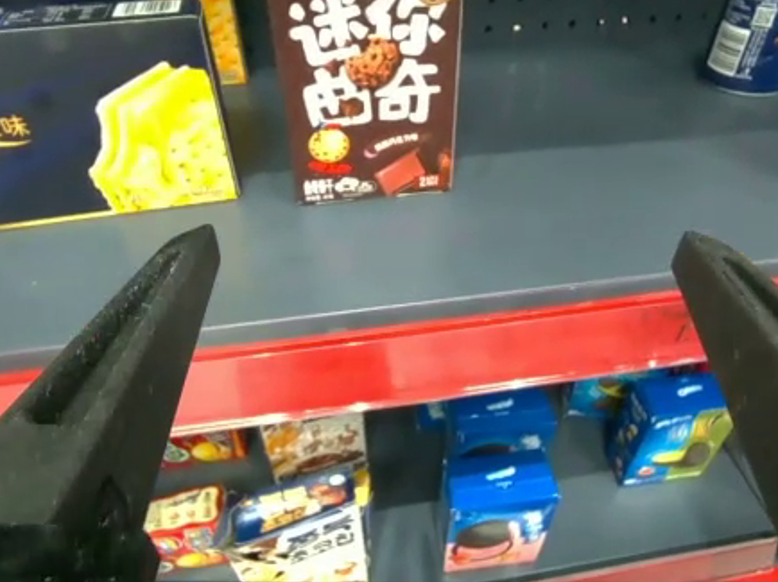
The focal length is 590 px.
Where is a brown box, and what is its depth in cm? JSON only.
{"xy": [366, 8], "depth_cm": 26.0}
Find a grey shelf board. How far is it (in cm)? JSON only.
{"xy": [617, 156], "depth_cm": 38.0}
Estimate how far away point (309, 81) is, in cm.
27.9
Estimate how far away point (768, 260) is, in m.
0.31
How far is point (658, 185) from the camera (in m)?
0.36
